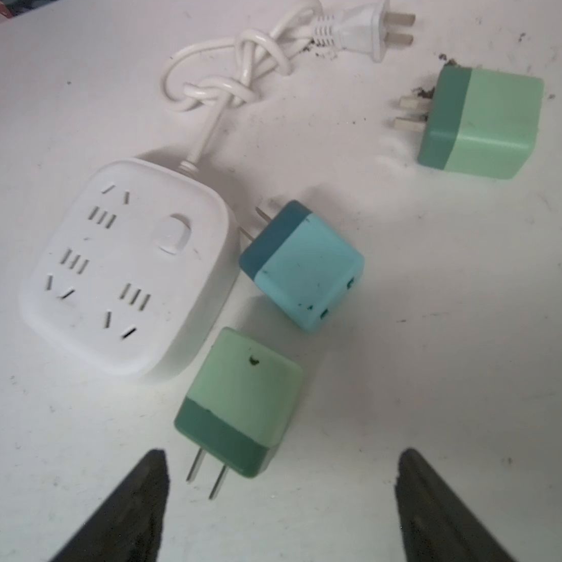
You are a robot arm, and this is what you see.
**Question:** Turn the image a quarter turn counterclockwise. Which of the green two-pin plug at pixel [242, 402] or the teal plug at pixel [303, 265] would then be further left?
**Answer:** The teal plug

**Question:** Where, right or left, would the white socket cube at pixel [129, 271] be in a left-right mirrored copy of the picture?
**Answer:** Right

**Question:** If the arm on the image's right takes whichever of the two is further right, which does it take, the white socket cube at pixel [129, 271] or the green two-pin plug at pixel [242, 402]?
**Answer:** The green two-pin plug

